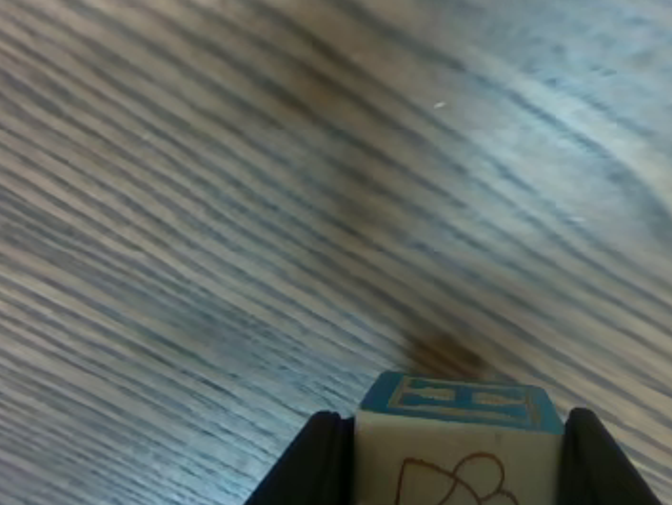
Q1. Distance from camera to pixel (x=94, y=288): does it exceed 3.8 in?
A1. Yes.

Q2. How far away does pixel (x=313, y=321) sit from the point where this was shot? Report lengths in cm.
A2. 13.5

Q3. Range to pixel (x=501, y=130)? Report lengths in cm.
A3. 12.3

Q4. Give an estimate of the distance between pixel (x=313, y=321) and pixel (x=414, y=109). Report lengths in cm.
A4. 4.9

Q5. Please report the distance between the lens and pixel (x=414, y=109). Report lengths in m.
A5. 0.125

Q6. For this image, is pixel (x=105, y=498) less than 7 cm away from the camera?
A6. No.

